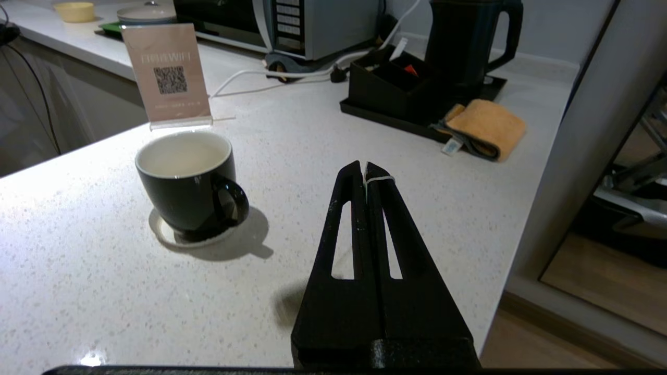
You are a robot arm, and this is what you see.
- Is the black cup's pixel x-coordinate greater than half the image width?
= no
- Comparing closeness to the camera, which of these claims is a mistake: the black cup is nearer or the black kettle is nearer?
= the black kettle is nearer
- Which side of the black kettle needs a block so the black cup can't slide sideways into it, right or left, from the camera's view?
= left
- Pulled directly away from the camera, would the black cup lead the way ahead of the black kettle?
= no
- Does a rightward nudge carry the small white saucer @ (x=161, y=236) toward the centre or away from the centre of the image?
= toward the centre
